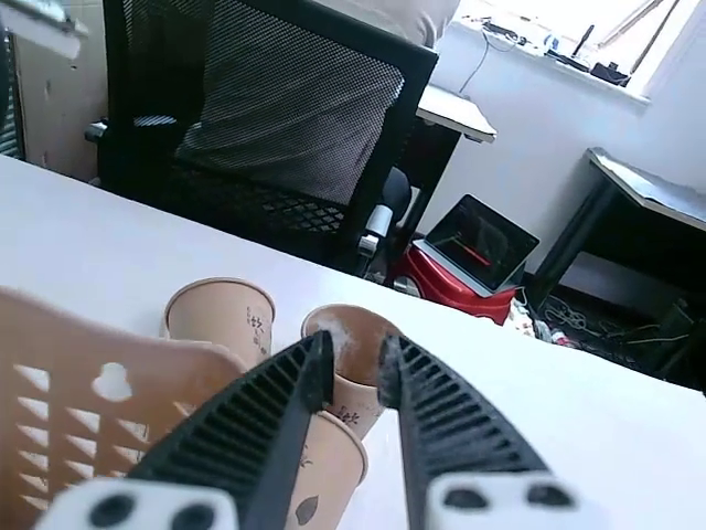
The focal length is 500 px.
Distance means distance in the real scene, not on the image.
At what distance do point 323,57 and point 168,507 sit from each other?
707 mm

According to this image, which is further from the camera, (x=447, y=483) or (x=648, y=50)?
(x=648, y=50)

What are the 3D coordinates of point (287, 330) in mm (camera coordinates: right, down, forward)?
(-50, 61, 418)

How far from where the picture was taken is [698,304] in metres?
1.886

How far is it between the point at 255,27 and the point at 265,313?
0.519 meters

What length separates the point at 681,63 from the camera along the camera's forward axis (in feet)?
5.397

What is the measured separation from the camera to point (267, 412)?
100mm

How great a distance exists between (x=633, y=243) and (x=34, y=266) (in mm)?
2025

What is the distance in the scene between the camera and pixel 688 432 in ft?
1.639

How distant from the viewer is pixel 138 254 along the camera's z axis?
0.438 m

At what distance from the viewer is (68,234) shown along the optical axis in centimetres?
42.9

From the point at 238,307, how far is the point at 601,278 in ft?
6.929

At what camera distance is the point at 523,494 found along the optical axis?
2.97 inches

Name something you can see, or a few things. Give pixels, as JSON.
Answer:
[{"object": "black mesh chair", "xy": [266, 110]}]

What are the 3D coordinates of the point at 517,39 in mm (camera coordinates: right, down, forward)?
(581, -740, 1708)

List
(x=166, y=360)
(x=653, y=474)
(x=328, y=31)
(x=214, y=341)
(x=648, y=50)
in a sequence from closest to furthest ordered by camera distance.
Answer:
(x=166, y=360)
(x=214, y=341)
(x=653, y=474)
(x=328, y=31)
(x=648, y=50)

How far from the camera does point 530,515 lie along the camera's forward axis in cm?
7.1

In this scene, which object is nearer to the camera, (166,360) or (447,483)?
(447,483)
